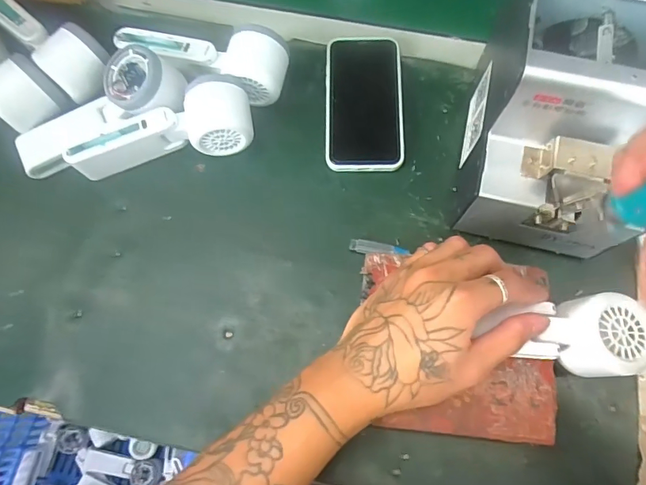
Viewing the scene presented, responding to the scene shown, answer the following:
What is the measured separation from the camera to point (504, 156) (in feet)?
1.121

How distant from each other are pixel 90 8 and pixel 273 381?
0.422m

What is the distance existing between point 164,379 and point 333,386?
6.51 inches

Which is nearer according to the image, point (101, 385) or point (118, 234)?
point (101, 385)

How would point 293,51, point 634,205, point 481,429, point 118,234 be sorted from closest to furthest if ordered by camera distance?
1. point 634,205
2. point 481,429
3. point 118,234
4. point 293,51

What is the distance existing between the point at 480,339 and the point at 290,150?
245 mm

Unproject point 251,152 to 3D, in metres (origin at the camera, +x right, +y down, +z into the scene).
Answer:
(-0.069, -0.086, 0.425)

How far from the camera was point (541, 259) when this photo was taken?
410 millimetres

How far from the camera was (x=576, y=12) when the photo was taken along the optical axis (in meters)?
0.328

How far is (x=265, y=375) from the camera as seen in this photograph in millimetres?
371

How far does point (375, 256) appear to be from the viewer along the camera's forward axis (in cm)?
35.8

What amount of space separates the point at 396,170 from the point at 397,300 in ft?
0.560

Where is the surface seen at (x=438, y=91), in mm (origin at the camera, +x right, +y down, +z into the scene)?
(117, -153, 450)

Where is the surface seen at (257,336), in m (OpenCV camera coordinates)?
(-0.056, 0.080, 0.379)

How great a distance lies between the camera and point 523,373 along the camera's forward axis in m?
0.328

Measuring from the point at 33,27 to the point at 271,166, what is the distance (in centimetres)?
27.3

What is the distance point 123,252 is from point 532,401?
1.180ft

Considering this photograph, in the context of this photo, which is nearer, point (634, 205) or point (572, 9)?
point (634, 205)

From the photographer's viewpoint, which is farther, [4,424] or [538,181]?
[4,424]

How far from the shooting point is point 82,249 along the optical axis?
40.1 cm

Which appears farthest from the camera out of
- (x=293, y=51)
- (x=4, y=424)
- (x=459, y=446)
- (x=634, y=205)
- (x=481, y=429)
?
(x=4, y=424)

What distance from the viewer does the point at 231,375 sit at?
1.226 feet

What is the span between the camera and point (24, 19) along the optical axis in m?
0.440
